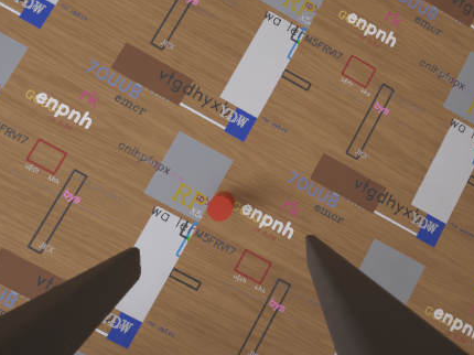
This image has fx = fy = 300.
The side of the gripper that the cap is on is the left.
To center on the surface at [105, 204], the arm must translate left.
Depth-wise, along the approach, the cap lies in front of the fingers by 3.8 in.
